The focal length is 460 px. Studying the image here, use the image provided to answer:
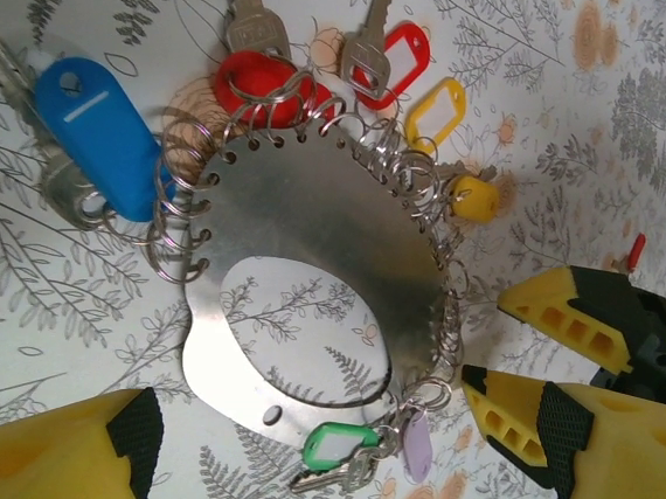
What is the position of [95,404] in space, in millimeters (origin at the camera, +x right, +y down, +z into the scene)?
(-44, 29, 84)

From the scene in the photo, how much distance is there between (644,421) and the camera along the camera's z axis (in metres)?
0.072

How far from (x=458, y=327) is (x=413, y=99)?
0.136m

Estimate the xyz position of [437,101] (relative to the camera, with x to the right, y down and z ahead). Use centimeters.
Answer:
(5.1, -7.2, 21.8)

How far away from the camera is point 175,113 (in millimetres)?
141

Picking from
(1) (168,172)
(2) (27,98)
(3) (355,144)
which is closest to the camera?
(2) (27,98)

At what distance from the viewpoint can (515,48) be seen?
0.840 ft

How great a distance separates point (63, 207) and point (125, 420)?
71mm

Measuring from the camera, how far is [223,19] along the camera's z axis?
5.69 inches

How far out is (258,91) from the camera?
15.2cm

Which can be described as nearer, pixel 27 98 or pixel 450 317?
pixel 27 98

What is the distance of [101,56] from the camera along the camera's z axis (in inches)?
4.91

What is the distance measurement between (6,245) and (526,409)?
0.814 ft

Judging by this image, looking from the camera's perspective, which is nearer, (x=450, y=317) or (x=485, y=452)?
(x=450, y=317)

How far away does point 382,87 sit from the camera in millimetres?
190

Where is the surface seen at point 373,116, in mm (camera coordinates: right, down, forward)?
(17, -57, 195)

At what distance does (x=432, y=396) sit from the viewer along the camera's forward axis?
0.265m

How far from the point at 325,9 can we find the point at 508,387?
22.0 centimetres

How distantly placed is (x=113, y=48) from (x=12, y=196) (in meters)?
0.049

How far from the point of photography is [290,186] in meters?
0.172

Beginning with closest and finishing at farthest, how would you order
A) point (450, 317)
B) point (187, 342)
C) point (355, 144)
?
point (187, 342) < point (355, 144) < point (450, 317)

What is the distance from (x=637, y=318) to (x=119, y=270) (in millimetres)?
213
